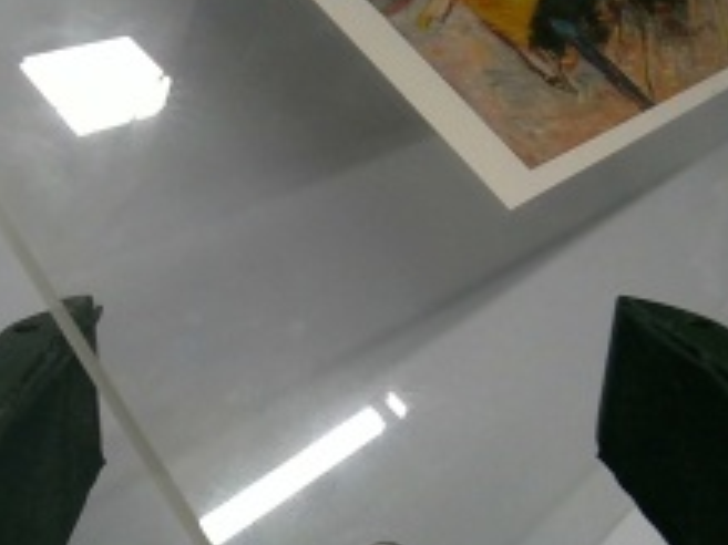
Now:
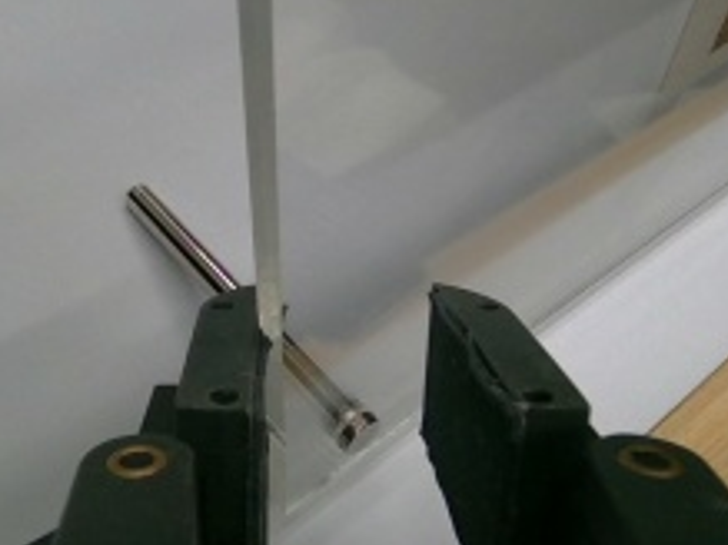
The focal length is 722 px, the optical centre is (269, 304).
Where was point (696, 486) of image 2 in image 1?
on the gripper
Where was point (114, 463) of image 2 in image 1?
on the gripper
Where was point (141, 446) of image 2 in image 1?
on the gripper
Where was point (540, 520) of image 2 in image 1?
on the gripper
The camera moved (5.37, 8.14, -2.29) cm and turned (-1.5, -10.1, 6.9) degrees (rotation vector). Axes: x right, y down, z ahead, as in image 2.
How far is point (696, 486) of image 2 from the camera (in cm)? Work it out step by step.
In image 1: it moves with the camera, so can't triangulate
Estimated depth: about 6.5 cm
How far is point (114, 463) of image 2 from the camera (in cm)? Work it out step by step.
In image 1: it moves with the camera, so can't triangulate
Estimated depth: about 6.9 cm
